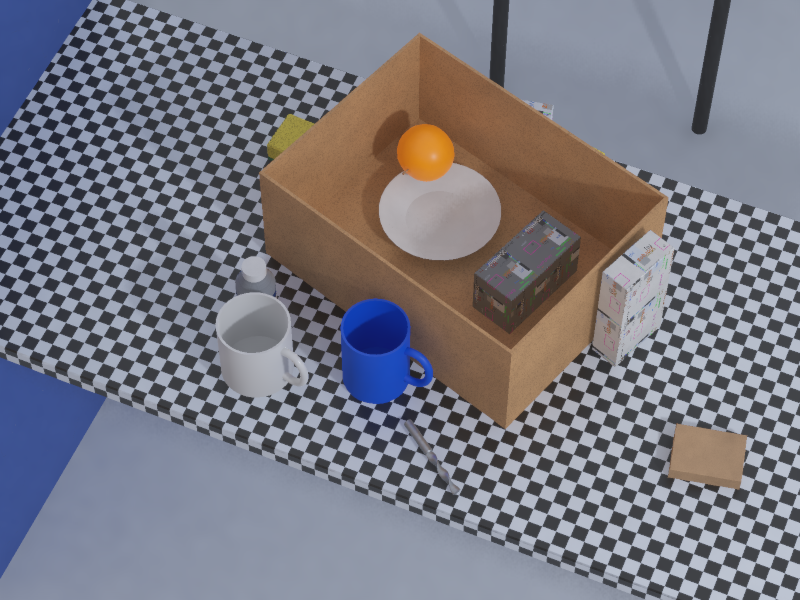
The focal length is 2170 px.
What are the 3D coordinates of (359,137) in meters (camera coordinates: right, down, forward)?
(-0.052, -0.210, 2.812)

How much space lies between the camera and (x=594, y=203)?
9.039 feet

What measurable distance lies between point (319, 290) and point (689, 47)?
60.65 inches

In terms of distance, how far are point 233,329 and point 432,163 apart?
1.109 feet

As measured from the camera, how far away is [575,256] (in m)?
2.744

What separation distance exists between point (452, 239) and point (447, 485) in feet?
1.176

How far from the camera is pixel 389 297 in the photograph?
8.645 ft

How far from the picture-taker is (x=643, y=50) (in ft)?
13.375

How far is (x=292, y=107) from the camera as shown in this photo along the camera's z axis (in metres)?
2.934

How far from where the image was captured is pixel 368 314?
2.651 m

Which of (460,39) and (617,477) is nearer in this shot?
(617,477)

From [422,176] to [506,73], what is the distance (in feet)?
4.225

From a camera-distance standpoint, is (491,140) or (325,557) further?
(325,557)

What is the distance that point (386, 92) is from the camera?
2799 millimetres

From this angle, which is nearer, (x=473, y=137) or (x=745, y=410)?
(x=745, y=410)

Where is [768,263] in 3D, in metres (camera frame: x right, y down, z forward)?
(0.473, -0.047, 2.791)

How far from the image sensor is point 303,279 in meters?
2.773
